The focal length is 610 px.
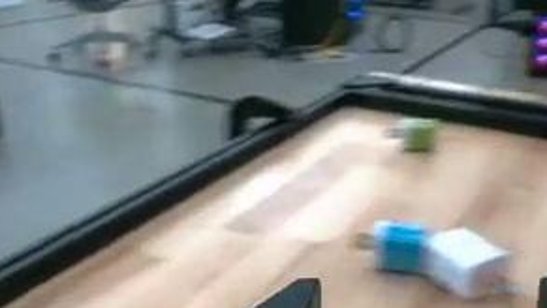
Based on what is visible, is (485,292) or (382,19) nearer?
(485,292)

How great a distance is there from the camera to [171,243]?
0.46 meters

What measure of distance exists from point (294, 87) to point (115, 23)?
166.0 centimetres

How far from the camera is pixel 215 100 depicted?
142.60 inches

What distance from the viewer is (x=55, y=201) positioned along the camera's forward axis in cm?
250.7

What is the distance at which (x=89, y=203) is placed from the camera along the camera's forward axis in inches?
97.43

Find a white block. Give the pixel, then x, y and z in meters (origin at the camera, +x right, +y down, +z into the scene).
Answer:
[444,258], at (0.111, 0.068, 0.381)

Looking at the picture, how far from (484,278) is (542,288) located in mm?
292

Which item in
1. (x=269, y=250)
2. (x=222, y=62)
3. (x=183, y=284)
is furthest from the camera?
(x=222, y=62)

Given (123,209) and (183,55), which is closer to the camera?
(123,209)

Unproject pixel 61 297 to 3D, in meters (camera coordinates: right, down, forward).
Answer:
(-0.131, 0.091, 0.406)

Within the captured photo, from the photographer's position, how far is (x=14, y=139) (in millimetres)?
3126

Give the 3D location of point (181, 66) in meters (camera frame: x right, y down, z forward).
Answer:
(-0.598, -0.584, 4.339)

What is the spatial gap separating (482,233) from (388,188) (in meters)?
0.11

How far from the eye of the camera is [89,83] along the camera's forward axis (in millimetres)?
3974

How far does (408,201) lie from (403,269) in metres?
0.12

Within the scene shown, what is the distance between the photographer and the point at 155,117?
3397mm

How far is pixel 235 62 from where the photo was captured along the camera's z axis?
14.354 feet
